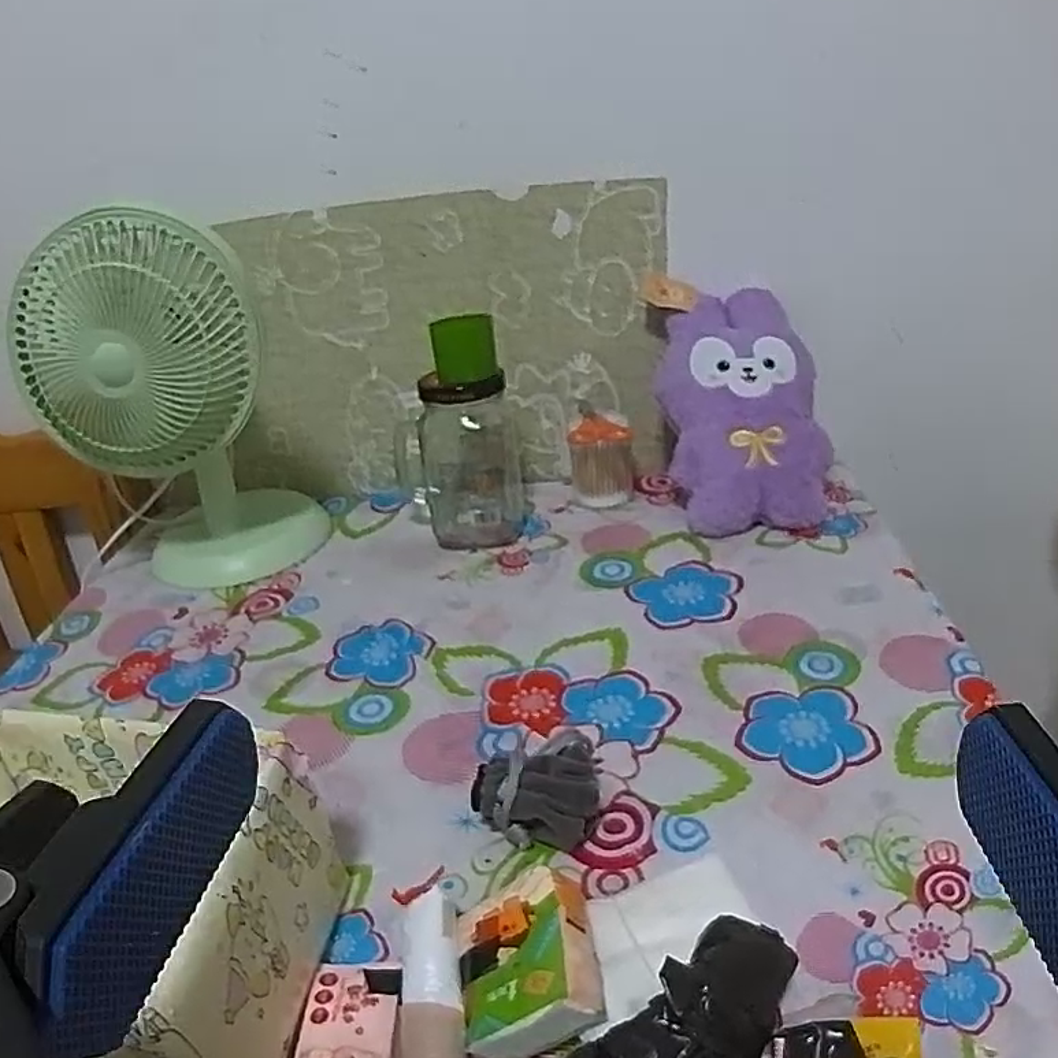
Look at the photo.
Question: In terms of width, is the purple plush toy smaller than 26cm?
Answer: Yes.

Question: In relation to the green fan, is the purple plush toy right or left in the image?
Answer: Right.

